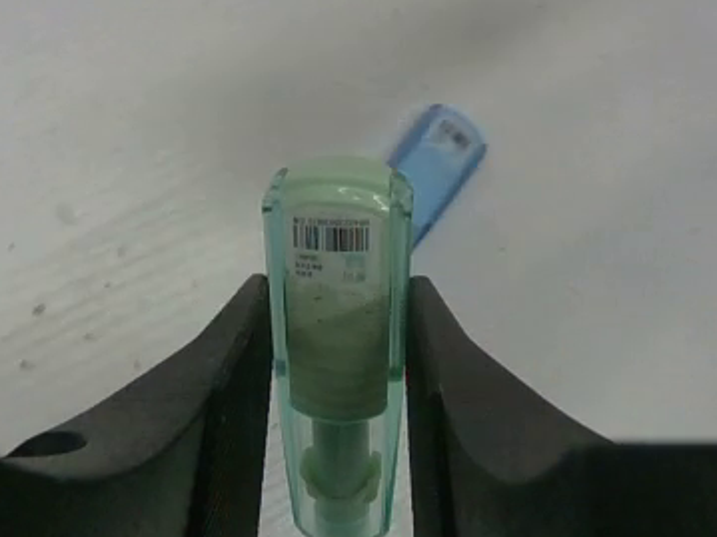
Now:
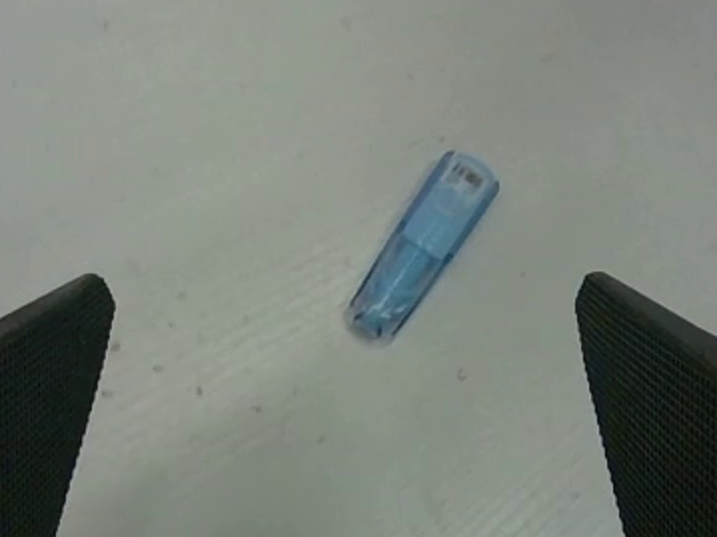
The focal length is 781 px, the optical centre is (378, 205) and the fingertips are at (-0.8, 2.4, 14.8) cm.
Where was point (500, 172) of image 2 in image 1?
[487, 134]
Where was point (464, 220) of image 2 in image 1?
[448, 184]
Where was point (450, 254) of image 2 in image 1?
[431, 222]
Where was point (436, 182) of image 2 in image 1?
[420, 139]
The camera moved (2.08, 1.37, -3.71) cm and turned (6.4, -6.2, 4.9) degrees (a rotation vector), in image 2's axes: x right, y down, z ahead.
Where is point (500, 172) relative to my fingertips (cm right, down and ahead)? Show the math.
In image 1: (487, 134)
Lens distortion: small
Without the rotation = (487, 134) rotated by (-6.4, 6.2, -4.9) degrees = (571, 208)
Shift in x = 571 - 500 = 71 px
Pixels from centre = 571 - 378 = 193 px
Depth = (focal length * move right - pixels from centre * move ahead) / shift = (781 * 2.08 - 193 * (-3.71)) / 71 = (1624.48 - (-716.03)) / 71 = 2340.51 / 71 = 33.0 cm
Right of the camera = (x - centre x) * depth / focal length = (500 - 378) * 33.0 / 781 = 5.2 cm
Down from the camera = (y - centre y) * depth / focal length = (172 - 205) * 33.0 / 781 = -1.4 cm
Offset = (right, down, depth) - fingertips = (5.2, -1.4, 33.0) - (-0.8, 2.4, 14.8) = (6.0, -3.8, 18.2) cm
Is that point where the fingertips would close? no
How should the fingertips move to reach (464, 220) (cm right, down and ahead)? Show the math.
In image 1: (448, 184)
Lens distortion: small
Without the rotation = (448, 184) rotated by (-6.4, 6.2, -4.9) degrees = (536, 262)
Shift in x = 536 - 464 = 72 px
Pixels from centre = 536 - 378 = 158 px
Depth = (focal length * move right - pixels from centre * move ahead) / shift = (781 * 2.08 - 158 * (-3.71)) / 72 = (1624.48 - (-586.18)) / 72 = 2210.66 / 72 = 30.7 cm
Right of the camera = (x - centre x) * depth / focal length = (464 - 378) * 30.7 / 781 = 3.4 cm
Down from the camera = (y - centre y) * depth / focal length = (220 - 205) * 30.7 / 781 = 0.6 cm
Offset = (right, down, depth) - fingertips = (3.4, 0.6, 30.7) - (-0.8, 2.4, 14.8) = (4.2, -1.8, 15.9) cm
Is that point where the fingertips would close? no
